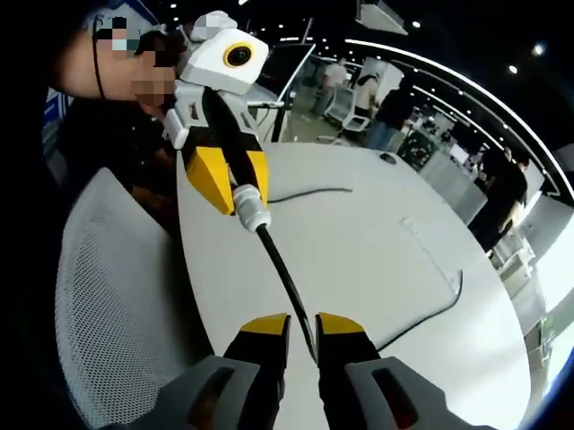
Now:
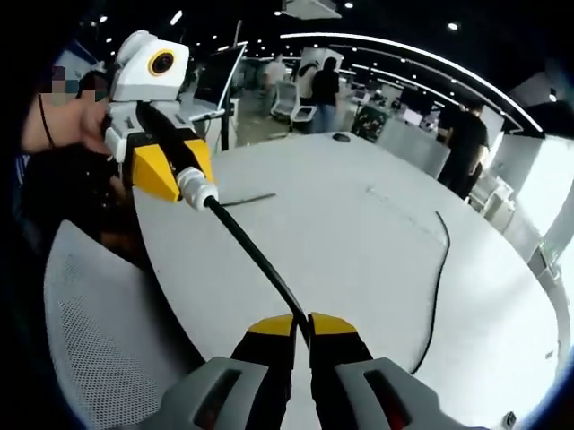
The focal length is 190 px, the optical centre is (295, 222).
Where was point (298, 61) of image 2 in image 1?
[359, 69]
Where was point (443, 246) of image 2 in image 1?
[454, 295]
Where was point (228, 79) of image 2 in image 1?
[292, 74]
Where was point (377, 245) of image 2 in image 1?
[396, 277]
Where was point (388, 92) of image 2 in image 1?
[441, 122]
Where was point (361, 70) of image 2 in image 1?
[419, 93]
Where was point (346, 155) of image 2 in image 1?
[390, 179]
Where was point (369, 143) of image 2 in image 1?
[412, 171]
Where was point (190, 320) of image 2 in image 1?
[206, 301]
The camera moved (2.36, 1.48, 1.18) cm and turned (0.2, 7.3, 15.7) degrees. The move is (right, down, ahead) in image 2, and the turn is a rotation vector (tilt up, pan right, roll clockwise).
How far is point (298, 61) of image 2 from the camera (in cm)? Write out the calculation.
Same point in image 1: (359, 69)
Lens distortion: too large to triangulate
Estimated depth: about 332.3 cm
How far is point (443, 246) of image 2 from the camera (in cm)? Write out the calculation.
Same point in image 1: (454, 295)
Lens distortion: too large to triangulate
Estimated depth: about 42.0 cm
